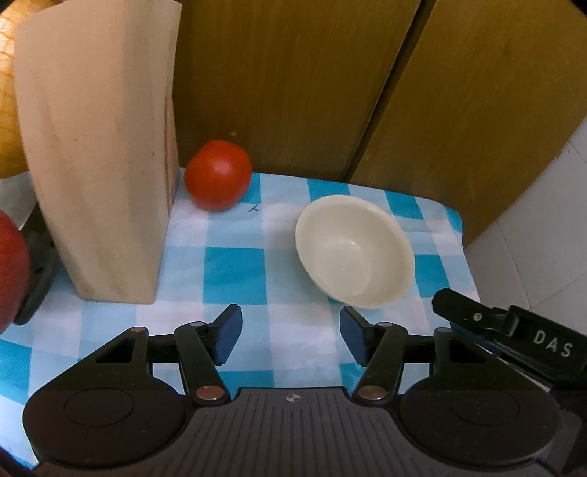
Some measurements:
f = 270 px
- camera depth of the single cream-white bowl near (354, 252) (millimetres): 271
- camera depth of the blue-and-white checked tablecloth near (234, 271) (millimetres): 239
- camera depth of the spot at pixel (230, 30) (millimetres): 173
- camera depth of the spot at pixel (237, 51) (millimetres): 191
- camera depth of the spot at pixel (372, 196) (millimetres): 342
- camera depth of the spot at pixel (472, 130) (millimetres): 269
